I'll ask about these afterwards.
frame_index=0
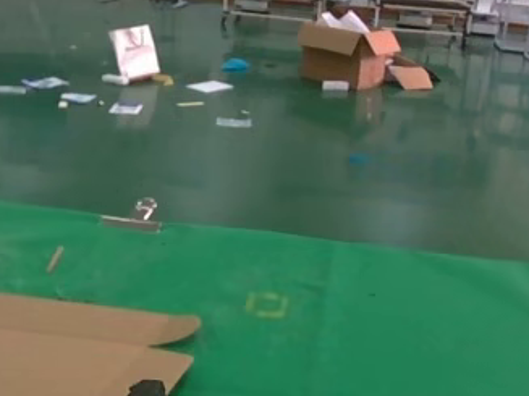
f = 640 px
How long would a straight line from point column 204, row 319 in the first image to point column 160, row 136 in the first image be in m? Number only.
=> 2.8
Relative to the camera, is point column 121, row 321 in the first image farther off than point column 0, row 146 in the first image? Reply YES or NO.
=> NO
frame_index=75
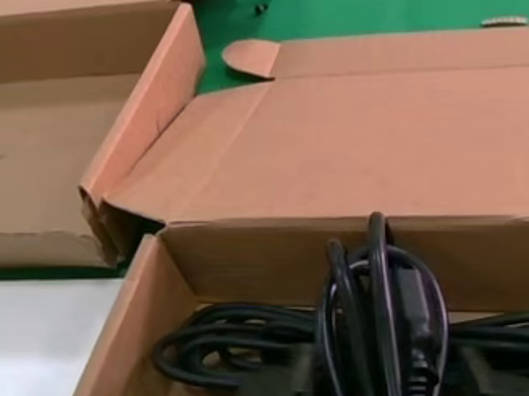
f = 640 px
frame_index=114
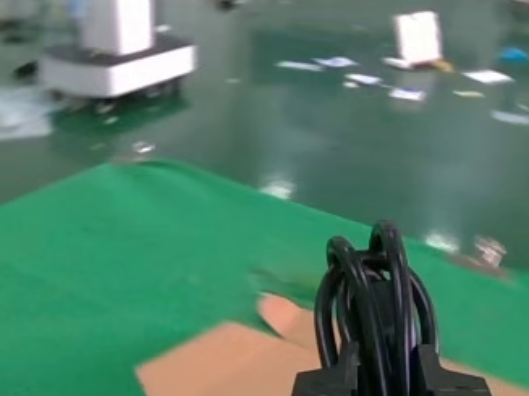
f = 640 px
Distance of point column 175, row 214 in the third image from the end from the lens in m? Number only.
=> 2.6
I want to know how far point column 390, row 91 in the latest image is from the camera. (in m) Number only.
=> 3.7
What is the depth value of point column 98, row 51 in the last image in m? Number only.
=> 3.2
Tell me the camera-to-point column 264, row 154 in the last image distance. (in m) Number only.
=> 2.9
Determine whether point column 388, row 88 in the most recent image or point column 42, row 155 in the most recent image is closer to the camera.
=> point column 42, row 155 in the most recent image
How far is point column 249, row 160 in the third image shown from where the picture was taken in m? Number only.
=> 2.8
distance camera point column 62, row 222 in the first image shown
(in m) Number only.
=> 0.8
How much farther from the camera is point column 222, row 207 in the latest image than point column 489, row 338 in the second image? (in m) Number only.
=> 0.6
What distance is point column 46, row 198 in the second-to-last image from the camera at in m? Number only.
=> 0.4
